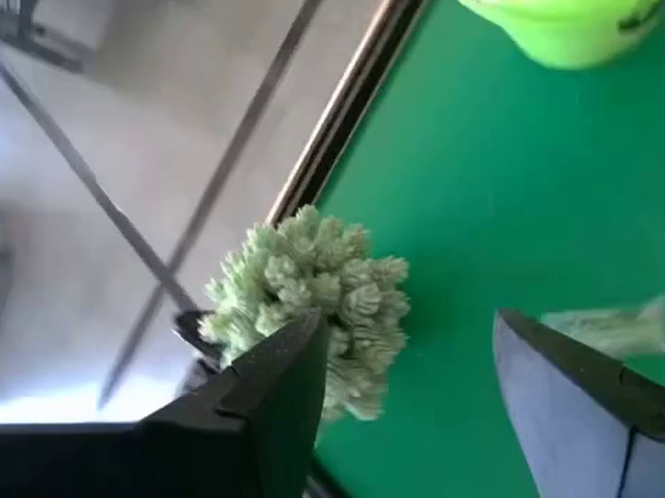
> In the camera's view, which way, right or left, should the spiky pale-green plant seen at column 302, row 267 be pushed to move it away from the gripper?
Left
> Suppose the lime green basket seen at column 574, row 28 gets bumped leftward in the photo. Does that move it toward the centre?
Yes
